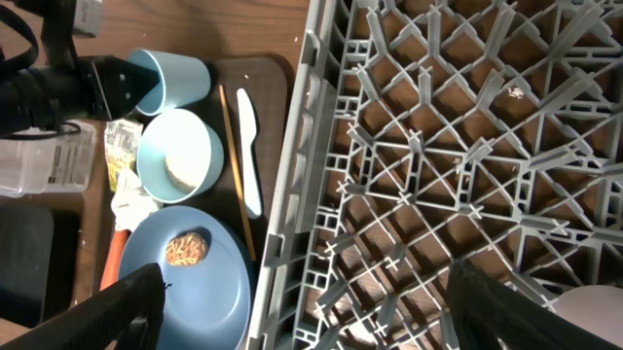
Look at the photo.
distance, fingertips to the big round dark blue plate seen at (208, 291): 367 mm.
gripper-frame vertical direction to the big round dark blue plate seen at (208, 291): Down.
